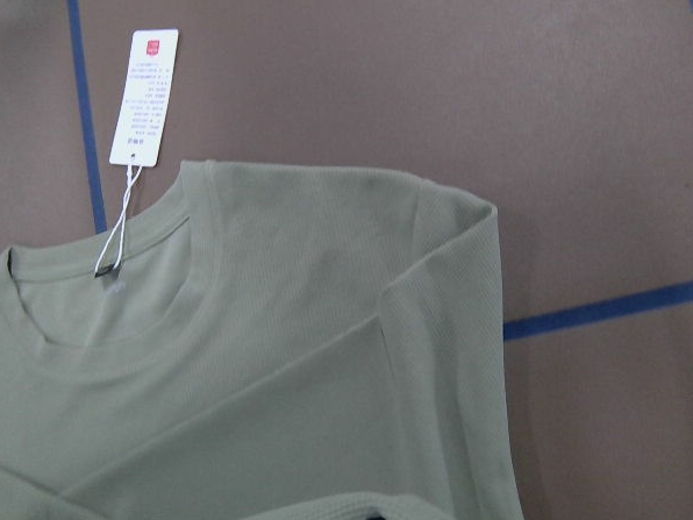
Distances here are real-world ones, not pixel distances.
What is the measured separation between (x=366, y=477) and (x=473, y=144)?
20.2cm

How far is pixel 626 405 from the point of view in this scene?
273mm

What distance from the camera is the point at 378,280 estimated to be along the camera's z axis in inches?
12.59

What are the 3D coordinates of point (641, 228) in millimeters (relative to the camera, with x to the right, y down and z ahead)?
(154, -16, 280)

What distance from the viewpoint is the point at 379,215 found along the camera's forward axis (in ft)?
1.060

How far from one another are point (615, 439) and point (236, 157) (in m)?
0.280

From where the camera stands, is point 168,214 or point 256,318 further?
point 168,214

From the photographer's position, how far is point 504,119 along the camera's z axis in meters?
0.310

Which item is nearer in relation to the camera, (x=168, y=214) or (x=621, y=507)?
(x=621, y=507)

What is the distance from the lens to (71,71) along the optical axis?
41.6 centimetres

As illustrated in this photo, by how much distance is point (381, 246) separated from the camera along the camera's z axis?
321 mm

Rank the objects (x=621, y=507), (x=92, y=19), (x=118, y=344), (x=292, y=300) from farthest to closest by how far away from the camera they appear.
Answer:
1. (x=92, y=19)
2. (x=118, y=344)
3. (x=292, y=300)
4. (x=621, y=507)

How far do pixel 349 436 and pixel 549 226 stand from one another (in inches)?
6.48

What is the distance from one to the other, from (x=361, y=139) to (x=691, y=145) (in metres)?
0.181

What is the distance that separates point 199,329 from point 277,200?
3.86 inches

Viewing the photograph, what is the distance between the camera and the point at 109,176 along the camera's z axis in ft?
1.283

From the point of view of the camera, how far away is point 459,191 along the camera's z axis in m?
0.305

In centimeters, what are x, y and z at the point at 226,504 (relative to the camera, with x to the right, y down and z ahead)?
(-7.4, 14.9, 32.9)

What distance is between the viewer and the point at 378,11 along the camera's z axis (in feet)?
1.123

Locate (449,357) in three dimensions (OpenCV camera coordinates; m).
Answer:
(0.057, 0.054, 0.296)

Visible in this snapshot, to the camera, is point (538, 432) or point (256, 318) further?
point (256, 318)

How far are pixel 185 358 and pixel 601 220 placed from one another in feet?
0.867

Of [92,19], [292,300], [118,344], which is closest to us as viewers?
[292,300]
